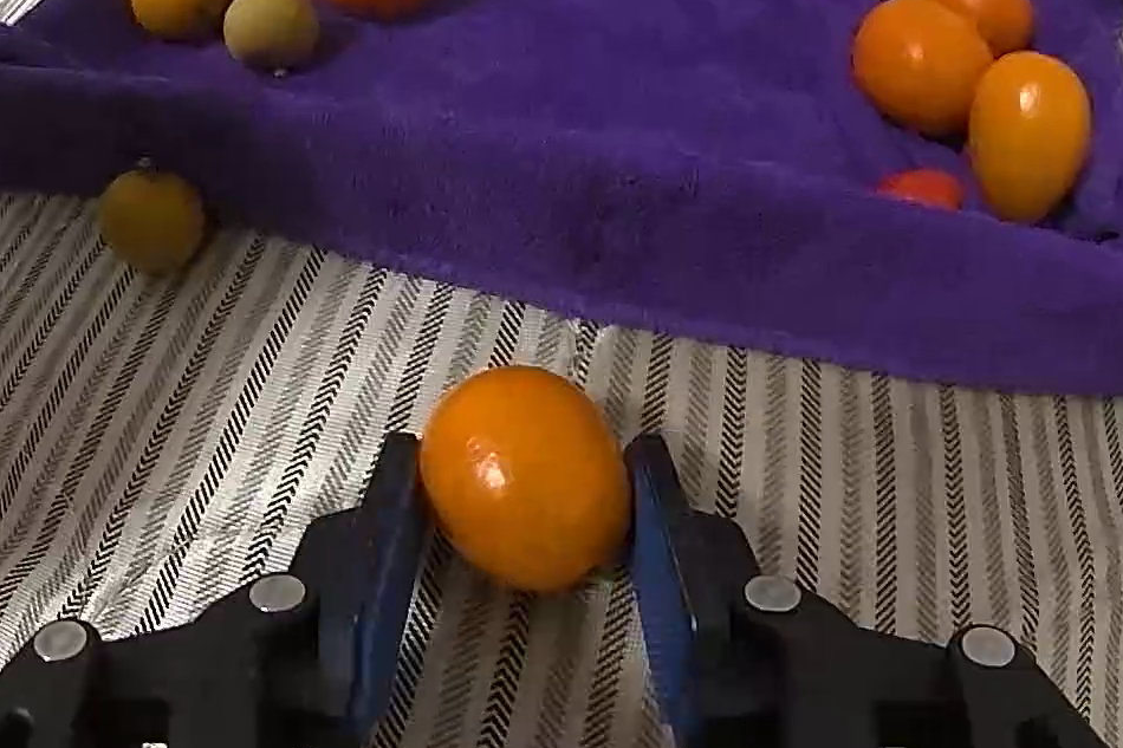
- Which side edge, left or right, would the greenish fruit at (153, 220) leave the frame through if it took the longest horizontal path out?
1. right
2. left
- 1. right
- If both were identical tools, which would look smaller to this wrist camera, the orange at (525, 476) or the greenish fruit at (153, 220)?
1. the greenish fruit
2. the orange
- 1. the greenish fruit
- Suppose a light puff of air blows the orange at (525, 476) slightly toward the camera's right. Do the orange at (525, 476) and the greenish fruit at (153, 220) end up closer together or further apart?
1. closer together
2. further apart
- 2. further apart
